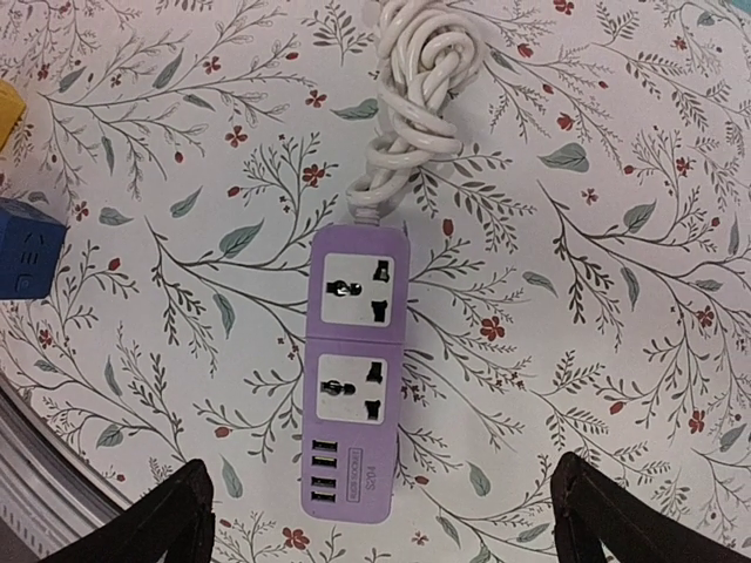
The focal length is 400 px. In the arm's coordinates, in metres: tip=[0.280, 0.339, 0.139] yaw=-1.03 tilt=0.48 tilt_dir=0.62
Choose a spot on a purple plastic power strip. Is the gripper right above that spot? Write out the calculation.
Purple plastic power strip: at (354, 364)
Spot straight below the gripper: (389, 396)
Gap right in the image ≈ -0.017 m
Gap up in the image ≈ 0.017 m
Image right, in the arm's axes = (cos(yaw), sin(yaw)) = (cos(-1.03), sin(-1.03)) = (0.515, -0.857)
Image up, in the arm's axes = (-sin(yaw), cos(yaw)) = (0.857, 0.515)
Move = gap right × image right + gap up × image up = -0.017 × (0.515, -0.857) + 0.017 × (0.857, 0.515) = (0.006, 0.023) m
New position = tip + move = (0.280, 0.339) + (0.006, 0.023) = (0.286, 0.362) m
Length of the move = √(0.006² + 0.023²) = 0.024 m
Lined up (within 0.02 m)? 0.024 ≥ 0.02, so no
